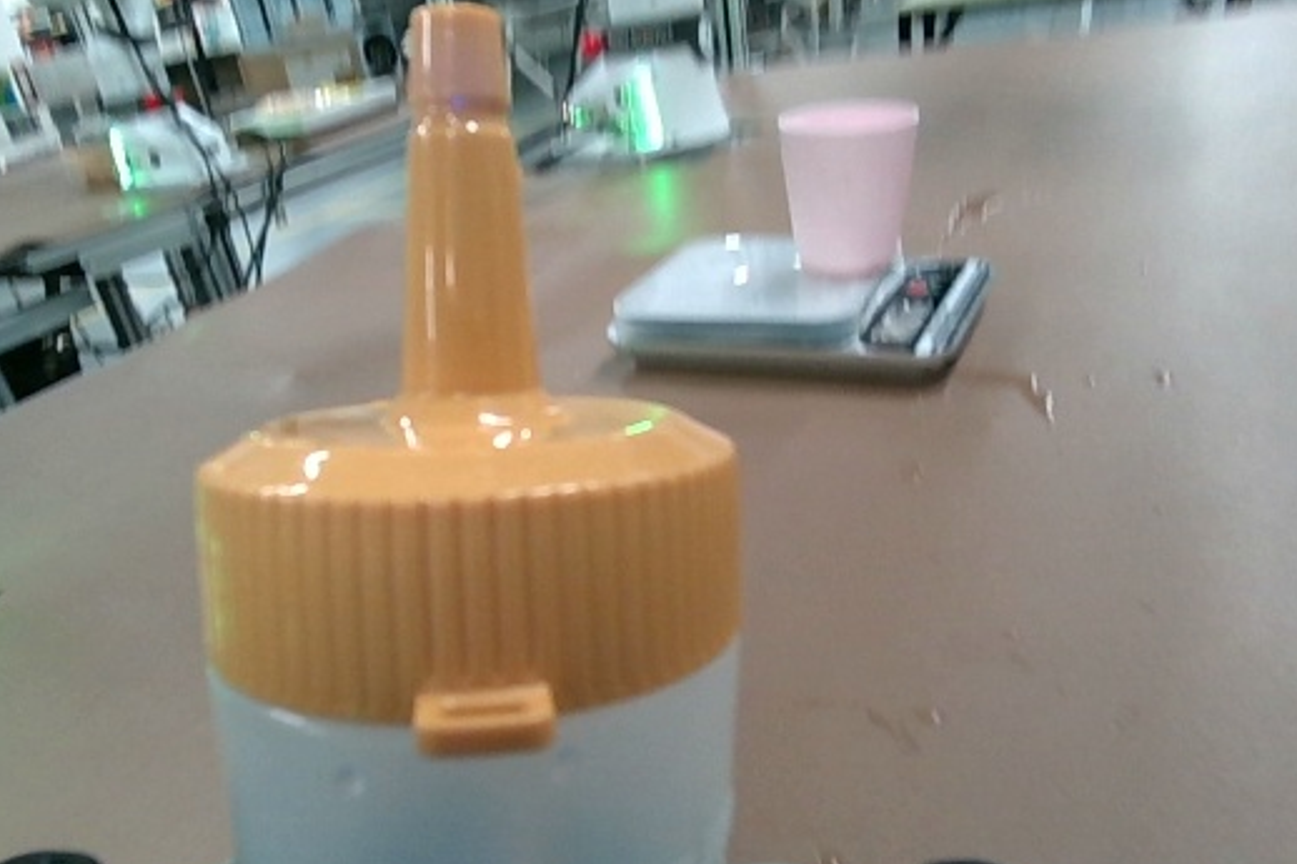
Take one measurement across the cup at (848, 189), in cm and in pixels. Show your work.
Physical size ≈ 6.7 cm
Opposite edges: (787, 189), (910, 189)
Size in the image = 910 - 787 = 123 px
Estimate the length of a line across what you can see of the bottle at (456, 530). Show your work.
Physical size ≈ 4.4 cm
Opposite edges: (199, 530), (737, 530)
Size in the image = 737 - 199 = 538 px
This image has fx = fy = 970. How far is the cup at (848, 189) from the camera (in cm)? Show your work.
Depth = focal length * physical size / size in the image = 970 * 6.7 / 123 = 52.8 cm
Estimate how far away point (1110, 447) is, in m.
0.418
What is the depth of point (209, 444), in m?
0.587
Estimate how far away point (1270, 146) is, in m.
0.788
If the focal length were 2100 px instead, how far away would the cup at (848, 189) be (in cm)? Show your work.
Depth = focal length * physical size / size in the image = 2100 * 6.7 / 123 = 114.4 cm
